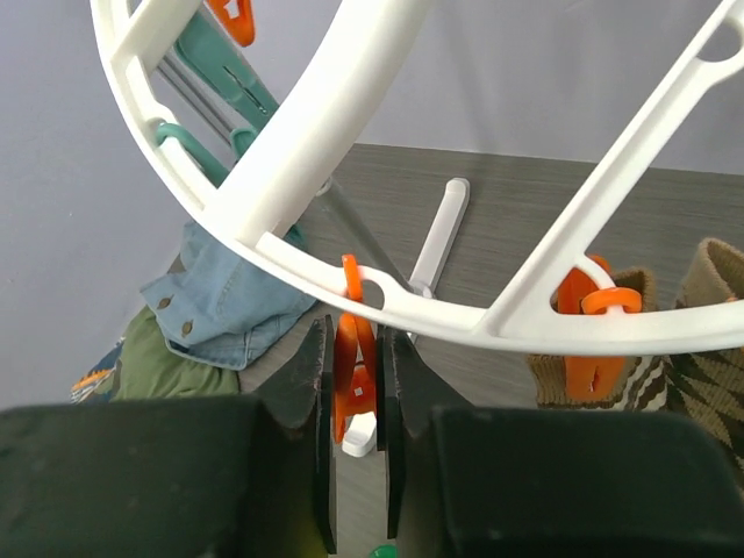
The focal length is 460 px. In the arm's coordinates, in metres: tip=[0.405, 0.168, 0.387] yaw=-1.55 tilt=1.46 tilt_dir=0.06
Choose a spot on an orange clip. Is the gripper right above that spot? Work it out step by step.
Orange clip: pixel (355, 398)
Spot straight below the gripper: (365, 333)
Error right in the image: about 0.002 m
Error up in the image: about -0.026 m
Image right, in the arm's axes = (cos(yaw), sin(yaw)) = (cos(-1.55), sin(-1.55)) = (0.021, -1.000)
Image up, in the arm's axes = (-sin(yaw), cos(yaw)) = (1.000, 0.021)
Move = error right * image right + error up * image up = 0.002 * (0.021, -1.000) + (-0.026) * (1.000, 0.021) = (-0.026, -0.003) m
New position = tip + move = (0.405, 0.168) + (-0.026, -0.003) = (0.379, 0.165) m
Length of the move = sqrt((-0.026)^2 + (-0.003)^2) = 0.026 m
Lined up (within 0.02 m)? 0.026 >= 0.02, so no
